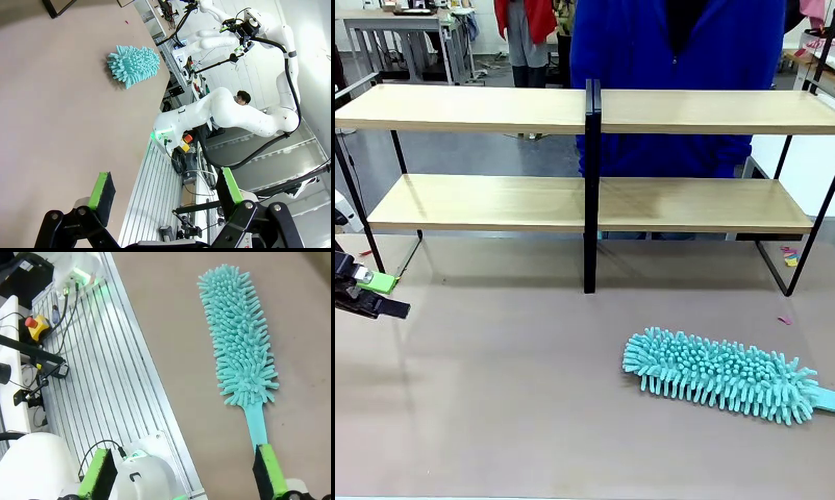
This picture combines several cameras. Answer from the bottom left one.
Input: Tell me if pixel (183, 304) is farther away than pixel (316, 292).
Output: Yep
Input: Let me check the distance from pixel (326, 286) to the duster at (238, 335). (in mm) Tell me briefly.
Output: Looks like 229 millimetres.
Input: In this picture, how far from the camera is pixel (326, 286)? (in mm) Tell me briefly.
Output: About 410 millimetres from the camera.
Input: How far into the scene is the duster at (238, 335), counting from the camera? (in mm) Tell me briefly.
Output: Approximately 440 millimetres.
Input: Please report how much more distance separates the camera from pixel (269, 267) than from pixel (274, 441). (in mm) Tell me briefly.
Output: Around 71 millimetres deeper.
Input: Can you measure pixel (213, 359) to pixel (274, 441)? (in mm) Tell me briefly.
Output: Looks like 199 millimetres.
